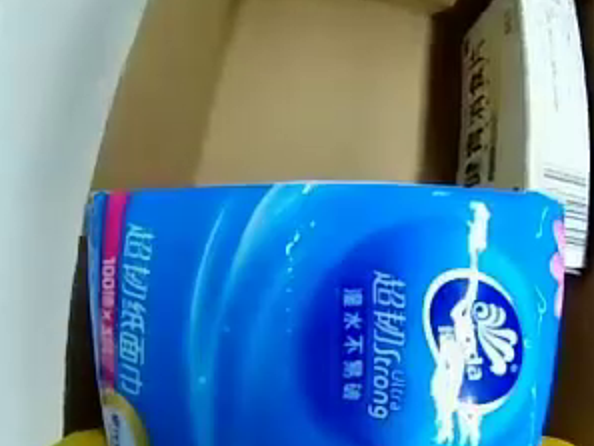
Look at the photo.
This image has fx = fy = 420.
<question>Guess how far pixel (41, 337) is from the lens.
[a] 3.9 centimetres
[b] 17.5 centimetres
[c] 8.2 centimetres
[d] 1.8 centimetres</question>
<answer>b</answer>
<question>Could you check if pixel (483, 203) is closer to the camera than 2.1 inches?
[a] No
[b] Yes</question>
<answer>a</answer>
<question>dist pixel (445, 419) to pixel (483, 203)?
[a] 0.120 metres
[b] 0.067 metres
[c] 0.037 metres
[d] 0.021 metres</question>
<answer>c</answer>
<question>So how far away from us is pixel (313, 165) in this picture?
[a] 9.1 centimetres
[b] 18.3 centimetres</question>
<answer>b</answer>
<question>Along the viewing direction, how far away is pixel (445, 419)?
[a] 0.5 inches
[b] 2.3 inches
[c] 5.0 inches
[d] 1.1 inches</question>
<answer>b</answer>
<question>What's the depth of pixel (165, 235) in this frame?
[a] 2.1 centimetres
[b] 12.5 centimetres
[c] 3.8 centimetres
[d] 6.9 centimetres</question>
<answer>d</answer>
